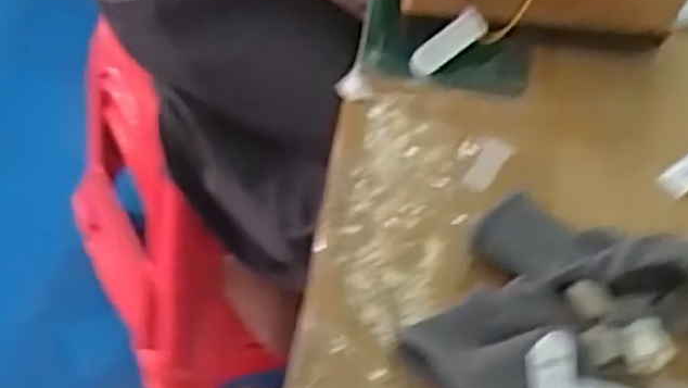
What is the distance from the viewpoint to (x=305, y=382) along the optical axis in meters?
0.484

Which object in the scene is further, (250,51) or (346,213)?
(250,51)

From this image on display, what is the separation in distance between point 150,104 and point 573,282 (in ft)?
1.910

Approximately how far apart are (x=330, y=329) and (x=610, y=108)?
11.48 inches

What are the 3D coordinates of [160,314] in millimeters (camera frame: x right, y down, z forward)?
(-241, 158, 1128)

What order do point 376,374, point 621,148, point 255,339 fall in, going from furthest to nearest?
point 255,339 → point 621,148 → point 376,374

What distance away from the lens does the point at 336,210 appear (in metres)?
0.563

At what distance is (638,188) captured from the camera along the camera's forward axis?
2.026ft

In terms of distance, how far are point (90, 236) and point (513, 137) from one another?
82.4 centimetres

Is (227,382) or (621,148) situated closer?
(621,148)

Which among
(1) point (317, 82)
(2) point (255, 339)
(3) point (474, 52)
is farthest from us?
(2) point (255, 339)

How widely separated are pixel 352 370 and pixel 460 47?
28.7 cm

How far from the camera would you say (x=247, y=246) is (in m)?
0.933

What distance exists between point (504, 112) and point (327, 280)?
21.2 centimetres

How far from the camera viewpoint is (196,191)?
932 mm

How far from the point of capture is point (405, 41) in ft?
2.243

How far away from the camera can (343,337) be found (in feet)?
1.637

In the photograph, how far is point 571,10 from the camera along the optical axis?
66.0cm

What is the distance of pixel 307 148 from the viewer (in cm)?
85.4

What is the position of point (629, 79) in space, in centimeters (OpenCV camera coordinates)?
(22.0, -8.8, 68.0)

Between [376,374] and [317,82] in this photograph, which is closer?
[376,374]

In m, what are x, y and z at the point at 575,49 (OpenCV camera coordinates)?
(0.182, -0.114, 0.694)

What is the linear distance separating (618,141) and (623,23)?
0.321 ft
